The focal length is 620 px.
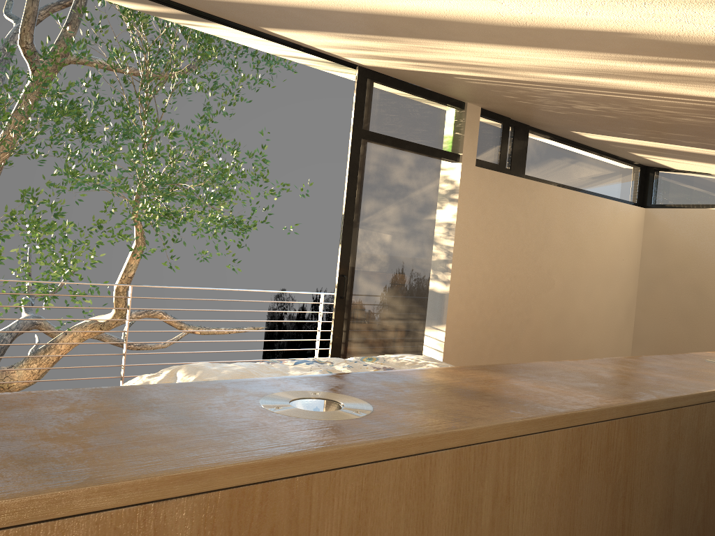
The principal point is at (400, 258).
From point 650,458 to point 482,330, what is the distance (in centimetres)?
434

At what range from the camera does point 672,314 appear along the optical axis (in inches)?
261

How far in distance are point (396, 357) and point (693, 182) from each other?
15.5 ft

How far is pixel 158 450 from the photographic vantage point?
55 cm

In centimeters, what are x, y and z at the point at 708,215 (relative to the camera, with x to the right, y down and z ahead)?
(320, -45, 642)

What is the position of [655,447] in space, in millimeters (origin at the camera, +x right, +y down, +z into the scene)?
(422, 312, 1022)

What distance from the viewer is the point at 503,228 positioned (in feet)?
17.8

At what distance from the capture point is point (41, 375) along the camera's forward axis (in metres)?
10.2

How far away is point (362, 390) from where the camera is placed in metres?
0.87

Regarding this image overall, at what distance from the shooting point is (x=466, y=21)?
2.72 m

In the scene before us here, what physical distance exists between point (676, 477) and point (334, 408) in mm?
15977

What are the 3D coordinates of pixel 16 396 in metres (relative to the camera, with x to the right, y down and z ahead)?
(-0.42, 0.15, 0.67)

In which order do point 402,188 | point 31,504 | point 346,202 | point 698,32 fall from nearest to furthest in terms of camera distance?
point 31,504, point 698,32, point 346,202, point 402,188

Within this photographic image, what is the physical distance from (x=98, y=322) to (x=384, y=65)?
7999 mm

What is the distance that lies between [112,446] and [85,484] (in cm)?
9

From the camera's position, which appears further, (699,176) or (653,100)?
(699,176)

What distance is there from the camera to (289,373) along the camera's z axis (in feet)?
9.31

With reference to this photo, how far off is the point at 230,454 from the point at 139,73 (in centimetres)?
1225

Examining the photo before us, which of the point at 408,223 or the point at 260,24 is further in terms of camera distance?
the point at 408,223

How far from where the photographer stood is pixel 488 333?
212 inches

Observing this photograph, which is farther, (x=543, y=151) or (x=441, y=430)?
(x=543, y=151)

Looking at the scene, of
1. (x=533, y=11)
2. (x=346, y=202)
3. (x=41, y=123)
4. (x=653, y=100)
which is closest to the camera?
(x=533, y=11)

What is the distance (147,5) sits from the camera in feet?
12.6
